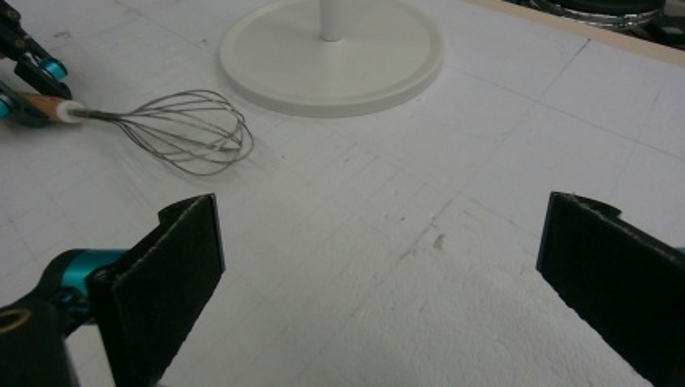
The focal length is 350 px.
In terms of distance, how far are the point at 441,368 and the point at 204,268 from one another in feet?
0.412

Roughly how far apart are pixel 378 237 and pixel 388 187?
0.038m

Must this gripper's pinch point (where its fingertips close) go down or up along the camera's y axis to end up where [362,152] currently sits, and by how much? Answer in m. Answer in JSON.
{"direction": "up", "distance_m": 0.035}

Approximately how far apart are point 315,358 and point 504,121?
21.2cm

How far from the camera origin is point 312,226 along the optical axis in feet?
0.678

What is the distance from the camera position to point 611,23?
870mm

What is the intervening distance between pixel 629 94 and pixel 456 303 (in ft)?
0.800

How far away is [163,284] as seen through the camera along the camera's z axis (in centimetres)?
6.5

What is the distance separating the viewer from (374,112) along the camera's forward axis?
271 millimetres

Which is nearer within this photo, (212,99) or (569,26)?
(212,99)

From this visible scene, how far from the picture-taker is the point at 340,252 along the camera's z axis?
19.6 centimetres

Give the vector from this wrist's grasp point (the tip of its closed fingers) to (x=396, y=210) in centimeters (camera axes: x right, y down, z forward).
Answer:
(2.4, 0.4, 10.0)

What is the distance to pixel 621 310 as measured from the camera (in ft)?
0.237

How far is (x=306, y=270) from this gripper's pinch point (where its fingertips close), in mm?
89

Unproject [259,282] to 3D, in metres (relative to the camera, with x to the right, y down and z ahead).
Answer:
(-0.044, 0.048, 0.185)

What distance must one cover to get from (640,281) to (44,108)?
0.341m

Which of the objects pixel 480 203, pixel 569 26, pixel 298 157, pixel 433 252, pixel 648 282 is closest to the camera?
pixel 648 282

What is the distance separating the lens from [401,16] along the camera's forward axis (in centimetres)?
35.3

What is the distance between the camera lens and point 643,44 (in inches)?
12.91

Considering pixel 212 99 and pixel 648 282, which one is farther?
pixel 212 99

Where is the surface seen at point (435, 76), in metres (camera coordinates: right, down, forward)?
(0.079, -0.099, 0.296)

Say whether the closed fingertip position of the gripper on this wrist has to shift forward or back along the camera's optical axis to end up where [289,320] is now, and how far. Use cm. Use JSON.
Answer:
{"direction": "forward", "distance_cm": 6.0}

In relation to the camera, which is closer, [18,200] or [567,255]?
[567,255]

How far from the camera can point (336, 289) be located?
0.182 meters

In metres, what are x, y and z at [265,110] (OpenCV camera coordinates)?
(-0.060, -0.065, 0.278)

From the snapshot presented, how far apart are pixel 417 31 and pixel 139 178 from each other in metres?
0.271

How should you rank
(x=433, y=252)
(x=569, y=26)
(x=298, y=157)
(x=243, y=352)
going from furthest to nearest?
(x=569, y=26), (x=298, y=157), (x=433, y=252), (x=243, y=352)
